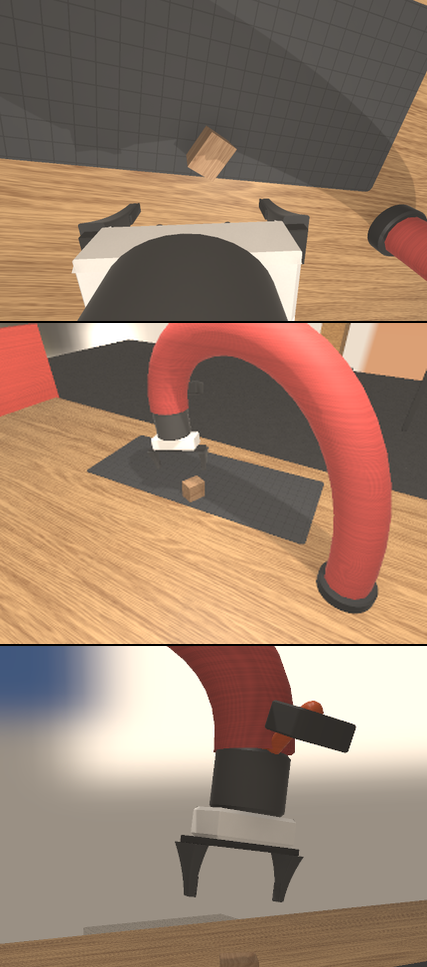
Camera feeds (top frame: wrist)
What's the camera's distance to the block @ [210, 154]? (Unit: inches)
Looks like 7.0 in.

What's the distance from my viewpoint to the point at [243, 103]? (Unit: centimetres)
20.8 cm or so.

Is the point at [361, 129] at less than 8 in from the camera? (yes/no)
no

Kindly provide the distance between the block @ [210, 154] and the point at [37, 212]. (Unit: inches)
About 8.1 in, straight-line.

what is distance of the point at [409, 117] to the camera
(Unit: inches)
Around 10.0 in.

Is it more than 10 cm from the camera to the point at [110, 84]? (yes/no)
yes

